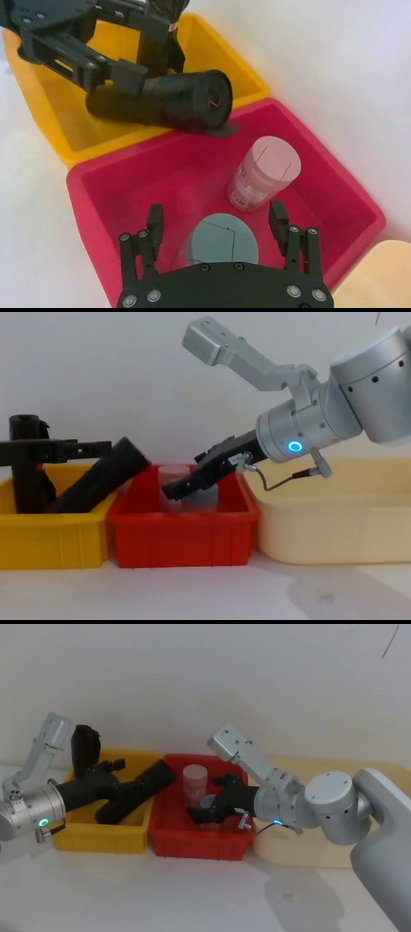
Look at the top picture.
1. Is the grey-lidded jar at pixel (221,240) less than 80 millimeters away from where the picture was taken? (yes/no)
no
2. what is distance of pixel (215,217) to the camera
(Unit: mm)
It's 181 millimeters away.
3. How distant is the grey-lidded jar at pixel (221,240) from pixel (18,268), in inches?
Just about 6.7 inches.
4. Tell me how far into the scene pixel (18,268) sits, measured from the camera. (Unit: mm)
That's 205 millimeters.
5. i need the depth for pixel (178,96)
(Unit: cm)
It's about 18.1 centimeters away.
